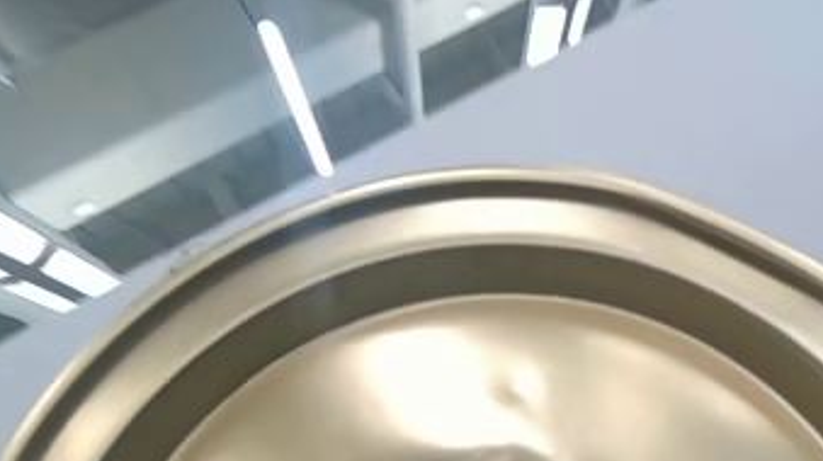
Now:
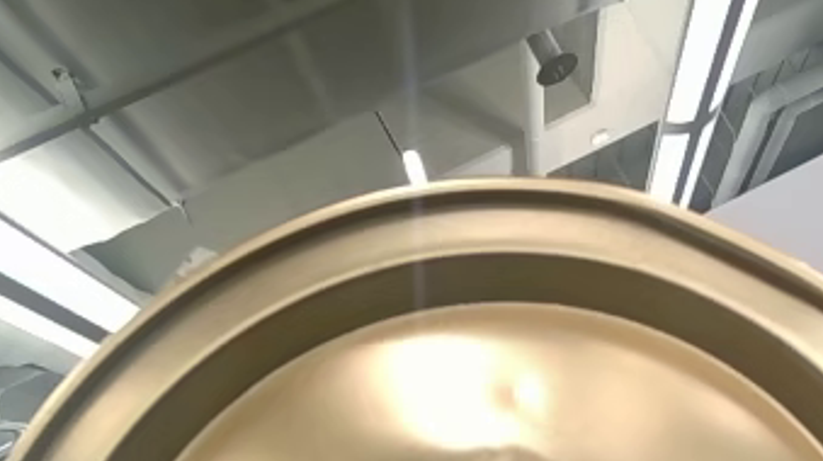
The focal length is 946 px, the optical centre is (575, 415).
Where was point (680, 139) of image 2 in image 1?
[556, 12]
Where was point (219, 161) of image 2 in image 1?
[52, 32]
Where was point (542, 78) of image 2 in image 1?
out of view
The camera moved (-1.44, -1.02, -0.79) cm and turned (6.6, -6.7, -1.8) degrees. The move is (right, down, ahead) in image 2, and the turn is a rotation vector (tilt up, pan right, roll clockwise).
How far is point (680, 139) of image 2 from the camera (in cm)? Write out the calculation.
Match in image 1: (556, 12)
Lens distortion: small
Corrected for the turn = (556, 12) rotated by (-6.6, 6.7, 1.8) degrees = (676, 135)
Parallax in x = 676 - 680 = -4 px, too small to triangulate
Depth by eye ≈ 279.7 cm
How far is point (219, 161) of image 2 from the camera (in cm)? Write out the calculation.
Match in image 1: (52, 32)
Lens distortion: small
Corrected for the turn = (52, 32) rotated by (-6.6, 6.7, 1.8) degrees = (214, 157)
Parallax in x = 214 - 219 = -5 px, too small to triangulate
Depth by eye ≈ 199.2 cm
